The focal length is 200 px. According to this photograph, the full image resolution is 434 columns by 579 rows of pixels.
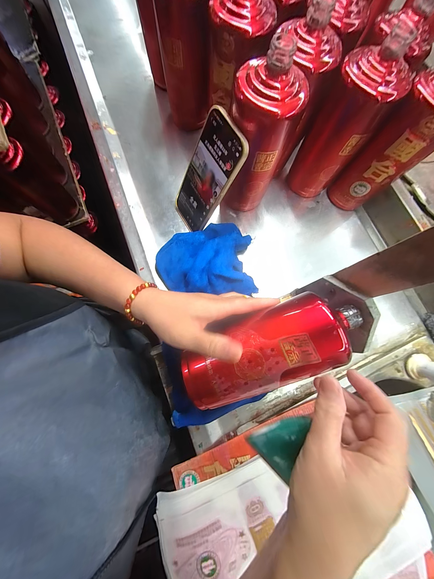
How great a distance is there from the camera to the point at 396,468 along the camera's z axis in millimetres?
133

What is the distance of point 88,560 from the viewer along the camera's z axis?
0.144m

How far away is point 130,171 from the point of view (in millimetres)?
371

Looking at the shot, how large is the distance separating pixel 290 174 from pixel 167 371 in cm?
40.3

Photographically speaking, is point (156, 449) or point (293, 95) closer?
point (293, 95)

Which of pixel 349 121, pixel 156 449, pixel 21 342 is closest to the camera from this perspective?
pixel 21 342

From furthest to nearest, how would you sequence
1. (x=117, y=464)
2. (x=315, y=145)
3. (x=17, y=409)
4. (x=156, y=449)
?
(x=315, y=145) → (x=156, y=449) → (x=117, y=464) → (x=17, y=409)

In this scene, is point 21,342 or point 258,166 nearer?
point 21,342

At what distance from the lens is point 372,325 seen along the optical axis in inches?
8.07

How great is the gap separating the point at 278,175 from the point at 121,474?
1.600ft

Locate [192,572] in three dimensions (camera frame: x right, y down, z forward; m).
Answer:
(-0.030, 0.338, 0.236)

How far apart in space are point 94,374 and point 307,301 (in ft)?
0.753

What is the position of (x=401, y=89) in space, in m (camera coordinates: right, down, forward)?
(0.205, -0.223, 0.219)

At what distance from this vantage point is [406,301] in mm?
337

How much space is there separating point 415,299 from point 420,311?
0.022 metres

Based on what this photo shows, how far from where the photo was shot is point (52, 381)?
0.526 ft

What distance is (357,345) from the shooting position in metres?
0.228

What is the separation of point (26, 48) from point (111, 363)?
98.8 cm

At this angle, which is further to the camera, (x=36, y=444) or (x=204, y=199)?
(x=204, y=199)

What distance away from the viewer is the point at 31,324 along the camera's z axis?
16.3cm

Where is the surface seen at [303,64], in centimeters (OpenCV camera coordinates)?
(9.7, -25.0, 21.9)

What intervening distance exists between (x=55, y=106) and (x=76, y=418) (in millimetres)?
915

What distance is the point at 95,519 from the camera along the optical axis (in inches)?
6.00
